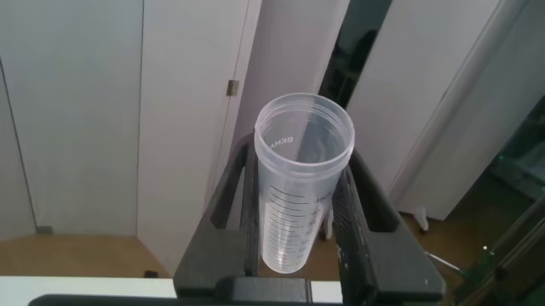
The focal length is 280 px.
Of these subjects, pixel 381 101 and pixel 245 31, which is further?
pixel 381 101

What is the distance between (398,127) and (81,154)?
136.9 cm

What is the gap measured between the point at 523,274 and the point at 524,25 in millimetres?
1174

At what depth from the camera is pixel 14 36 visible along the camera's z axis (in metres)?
0.797

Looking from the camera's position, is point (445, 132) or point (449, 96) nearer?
point (449, 96)

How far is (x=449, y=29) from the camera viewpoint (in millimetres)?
1095

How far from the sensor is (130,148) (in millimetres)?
1067

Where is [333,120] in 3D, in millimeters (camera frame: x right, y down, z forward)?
(24, -14, 108)

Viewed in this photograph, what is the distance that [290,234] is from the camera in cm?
12.3

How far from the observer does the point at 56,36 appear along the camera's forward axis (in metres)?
0.821

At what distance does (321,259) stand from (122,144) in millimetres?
1094

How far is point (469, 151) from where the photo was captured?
1675mm

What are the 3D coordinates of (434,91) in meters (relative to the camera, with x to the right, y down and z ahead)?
(0.727, -0.287, 1.215)

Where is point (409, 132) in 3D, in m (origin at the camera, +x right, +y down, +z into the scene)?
(0.670, -0.116, 1.332)

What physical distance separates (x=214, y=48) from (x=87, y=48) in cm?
44.7

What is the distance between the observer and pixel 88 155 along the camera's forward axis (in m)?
1.046

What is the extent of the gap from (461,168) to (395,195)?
506mm

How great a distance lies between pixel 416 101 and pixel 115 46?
1222 millimetres

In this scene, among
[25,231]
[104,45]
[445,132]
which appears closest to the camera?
[104,45]

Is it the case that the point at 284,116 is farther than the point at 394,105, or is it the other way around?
the point at 394,105

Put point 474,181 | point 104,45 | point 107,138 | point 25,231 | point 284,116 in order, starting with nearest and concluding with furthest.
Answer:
point 284,116 → point 104,45 → point 107,138 → point 25,231 → point 474,181

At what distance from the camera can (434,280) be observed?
6.4cm

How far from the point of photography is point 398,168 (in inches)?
56.99
